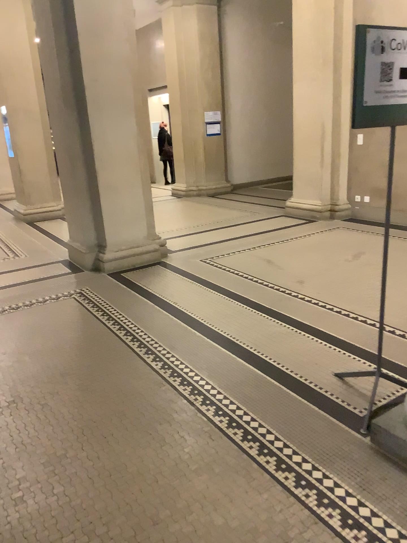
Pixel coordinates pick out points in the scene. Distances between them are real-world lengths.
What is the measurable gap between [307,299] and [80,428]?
7.26ft

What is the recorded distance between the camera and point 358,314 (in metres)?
3.46

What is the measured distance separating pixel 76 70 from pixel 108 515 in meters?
4.29

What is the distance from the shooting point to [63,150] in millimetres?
4965

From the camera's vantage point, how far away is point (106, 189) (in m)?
4.97

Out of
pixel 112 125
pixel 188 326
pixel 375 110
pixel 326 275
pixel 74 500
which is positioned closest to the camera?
pixel 74 500

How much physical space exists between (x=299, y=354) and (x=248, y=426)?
0.82 m

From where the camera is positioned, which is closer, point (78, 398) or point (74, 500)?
point (74, 500)

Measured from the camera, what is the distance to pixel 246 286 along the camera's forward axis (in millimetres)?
4273

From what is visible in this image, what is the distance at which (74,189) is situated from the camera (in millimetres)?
4996

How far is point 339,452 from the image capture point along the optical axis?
2066 millimetres

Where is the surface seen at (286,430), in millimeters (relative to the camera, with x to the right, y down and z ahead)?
(415, 818, 2232)

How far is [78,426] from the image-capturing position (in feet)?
7.76

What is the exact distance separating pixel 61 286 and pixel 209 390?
2540 mm

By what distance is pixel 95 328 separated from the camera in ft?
11.7

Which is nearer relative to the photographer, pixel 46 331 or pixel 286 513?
pixel 286 513

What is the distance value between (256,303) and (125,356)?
129 cm

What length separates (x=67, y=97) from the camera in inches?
189

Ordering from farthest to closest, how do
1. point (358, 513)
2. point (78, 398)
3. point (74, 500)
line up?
point (78, 398)
point (74, 500)
point (358, 513)

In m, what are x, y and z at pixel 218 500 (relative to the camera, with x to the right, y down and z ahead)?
(0.06, 0.96, 1.84)

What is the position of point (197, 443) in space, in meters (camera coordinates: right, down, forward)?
(-0.03, 0.86, 2.18)

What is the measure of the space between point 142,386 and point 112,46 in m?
3.58

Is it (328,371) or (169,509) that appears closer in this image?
(169,509)
